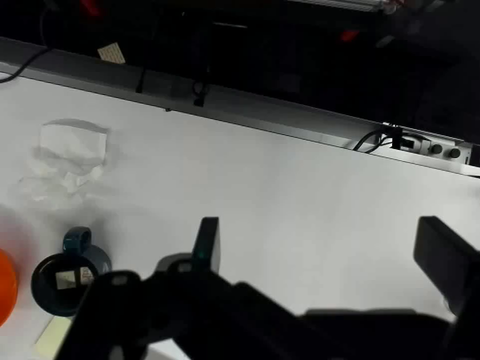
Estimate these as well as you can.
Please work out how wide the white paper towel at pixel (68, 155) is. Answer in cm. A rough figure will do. 12 centimeters
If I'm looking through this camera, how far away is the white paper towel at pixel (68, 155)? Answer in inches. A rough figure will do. 26 inches
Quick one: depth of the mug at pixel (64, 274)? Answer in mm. 572 millimeters
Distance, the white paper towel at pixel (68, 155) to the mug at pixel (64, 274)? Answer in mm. 208 millimeters
